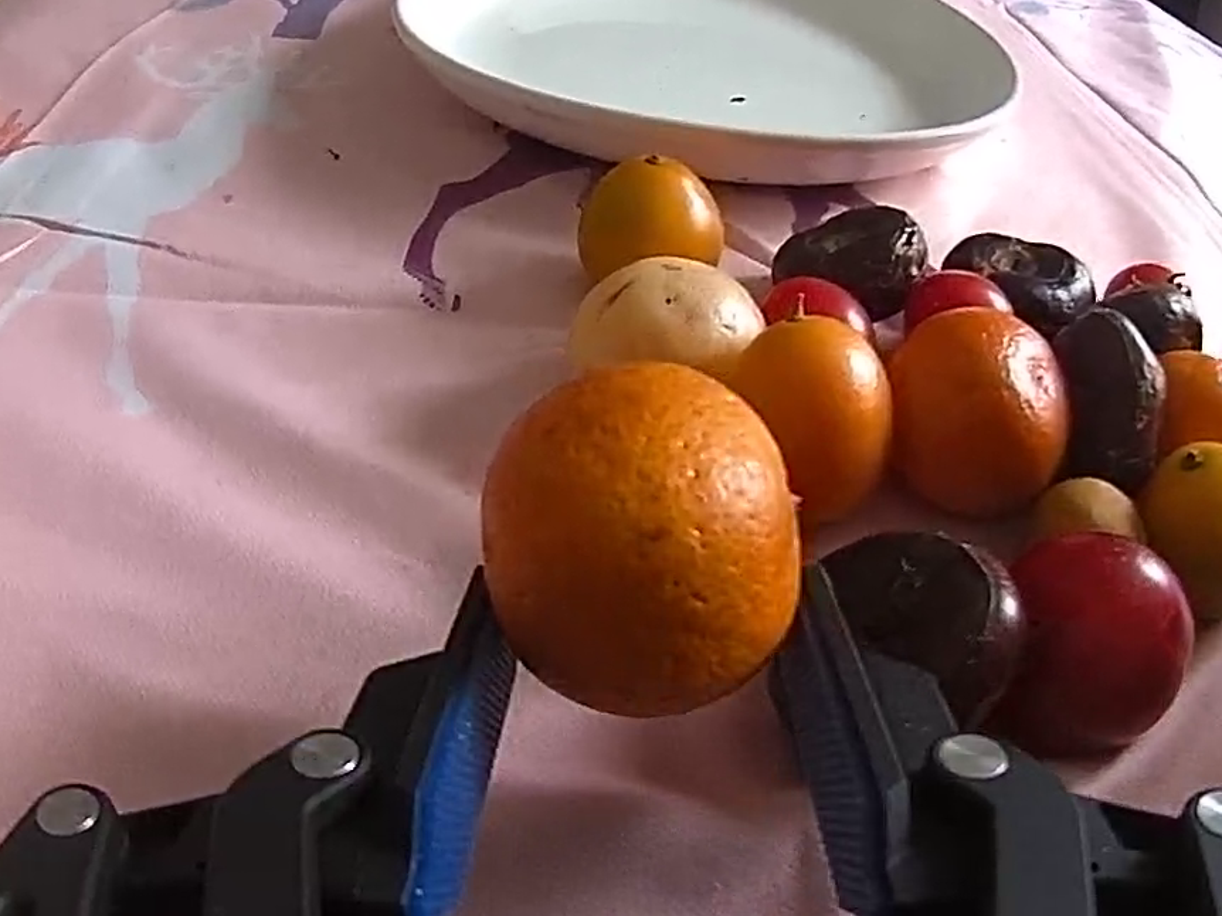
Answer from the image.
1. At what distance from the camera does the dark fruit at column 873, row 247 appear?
Measured from the camera, the dark fruit at column 873, row 247 is 0.220 meters away.
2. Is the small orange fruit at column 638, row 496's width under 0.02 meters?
no
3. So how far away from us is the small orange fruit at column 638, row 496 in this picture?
Measured from the camera, the small orange fruit at column 638, row 496 is 0.095 meters away.
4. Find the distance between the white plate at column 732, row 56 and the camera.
Measured from the camera, the white plate at column 732, row 56 is 0.363 meters away.
